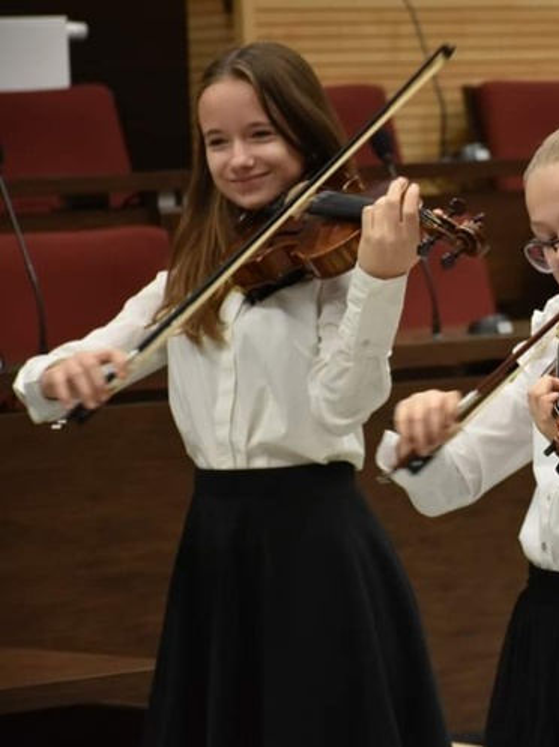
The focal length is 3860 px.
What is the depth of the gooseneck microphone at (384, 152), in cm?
733.2
